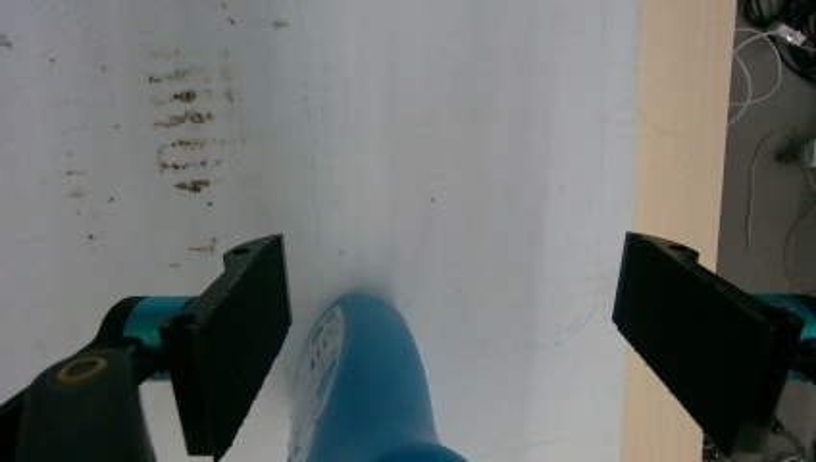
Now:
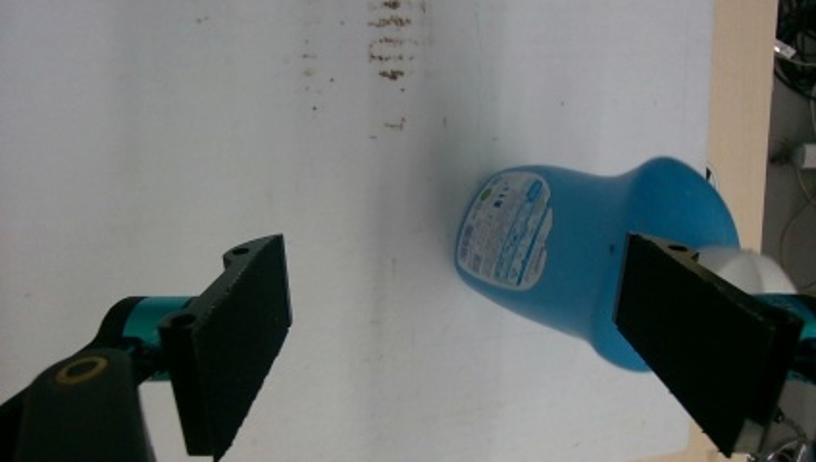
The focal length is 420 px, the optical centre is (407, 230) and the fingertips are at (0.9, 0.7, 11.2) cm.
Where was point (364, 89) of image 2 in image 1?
[157, 207]
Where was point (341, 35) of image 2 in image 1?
[117, 142]
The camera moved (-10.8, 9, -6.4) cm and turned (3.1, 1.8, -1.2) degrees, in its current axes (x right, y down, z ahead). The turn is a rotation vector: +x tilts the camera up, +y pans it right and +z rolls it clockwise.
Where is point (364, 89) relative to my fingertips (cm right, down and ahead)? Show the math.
Match in image 1: (157, 207)
Lens distortion: small
With the camera's turn undone = (157, 207) rotated by (-3.1, -1.8, 1.2) degrees = (140, 224)
Parallax in x = 140 − 364 = -224 px
Pixels from centre = 140 − 407 = -267 px
Depth = (focal length × move right − pixels from centre × move ahead) ÷ parallax = (420 × (-10.8) − (-267) × (-6.4)) ÷ (-224) = (-4536 − 1708.8) ÷ (-224) = -6244.8 ÷ (-224) = 27.9 cm
Right of the camera = (x − centre x) × depth ÷ focal length = (364 − 407) × 27.9 ÷ 420 = -2.9 cm
Down from the camera = (y − centre y) × depth ÷ focal length = (89 − 230) × 27.9 ÷ 420 = -9.4 cm
From the fingertips = (right, down, depth) − fingertips = (-2.9, -9.4, 27.9) − (0.9, 0.7, 11.2) = (-3.8, -10.1, 16.7) cm
Between the fingers? no
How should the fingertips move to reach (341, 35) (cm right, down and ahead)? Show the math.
Match in image 1: (117, 142)
Lens distortion: small
With the camera's turn undone = (117, 142) rotated by (-3.1, -1.8, 1.2) degrees = (102, 158)
Parallax in x = 102 − 341 = -239 px
Pixels from centre = 102 − 407 = -305 px
Depth = (focal length × move right − pixels from centre × move ahead) ÷ parallax = (420 × (-10.8) − (-305) × (-6.4)) ÷ (-239) = (-4536 − 1952) ÷ (-239) = -6488 ÷ (-239) = 27.1 cm
Right of the camera = (x − centre x) × depth ÷ focal length = (341 − 407) × 27.1 ÷ 420 = -4.3 cm
Down from the camera = (y − centre y) × depth ÷ focal length = (35 − 230) × 27.1 ÷ 420 = -12.6 cm
From the fingertips = (right, down, depth) − fingertips = (-4.3, -12.6, 27.1) − (0.9, 0.7, 11.2) = (-5.2, -13.3, 15.9) cm
Between the fingers? no
